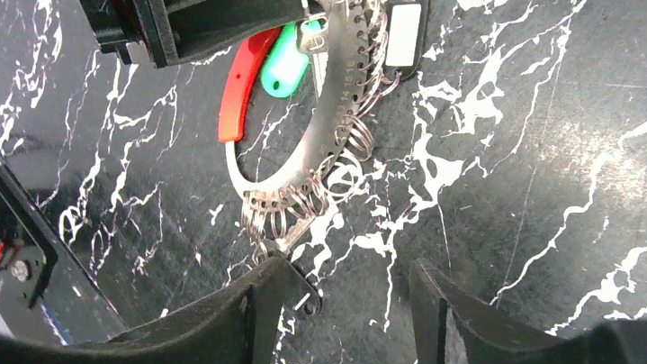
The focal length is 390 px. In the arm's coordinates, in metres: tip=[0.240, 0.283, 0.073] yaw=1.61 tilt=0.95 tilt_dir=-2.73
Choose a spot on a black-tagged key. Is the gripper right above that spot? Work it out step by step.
Black-tagged key: pixel (416, 24)
Where the gripper would land: (400, 252)
Error right in the picture: about 0.011 m
Error up in the picture: about 0.112 m
Picture right, in the arm's axes = (cos(yaw), sin(yaw)) = (cos(1.61), sin(1.61)) = (-0.039, 0.999)
Picture up, in the arm's axes = (-sin(yaw), cos(yaw)) = (-0.999, -0.039)
Move = error right * picture right + error up * picture up = 0.011 * (-0.039, 0.999) + 0.112 * (-0.999, -0.039) = (-0.112, 0.007) m
Target = tip + move = (0.240, 0.283) + (-0.112, 0.007) = (0.128, 0.290) m
Distance to move = sqrt((-0.112)^2 + 0.007^2) = 0.112 m
Lined up (within 0.02 m)? 0.112 >= 0.02, so no
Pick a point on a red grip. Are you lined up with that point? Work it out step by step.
Red grip: pixel (254, 47)
Where the gripper would land: (400, 252)
Error right in the picture: about -0.086 m
Error up in the picture: about 0.118 m
Picture right, in the arm's axes = (cos(yaw), sin(yaw)) = (cos(1.61), sin(1.61)) = (-0.039, 0.999)
Picture up, in the arm's axes = (-sin(yaw), cos(yaw)) = (-0.999, -0.039)
Move = error right * picture right + error up * picture up = -0.086 * (-0.039, 0.999) + 0.118 * (-0.999, -0.039) = (-0.115, -0.091) m
Target = tip + move = (0.240, 0.283) + (-0.115, -0.091) = (0.125, 0.192) m
Distance to move = sqrt((-0.115)^2 + (-0.091)^2) = 0.147 m
Lined up (within 0.02 m)? 0.147 >= 0.02, so no
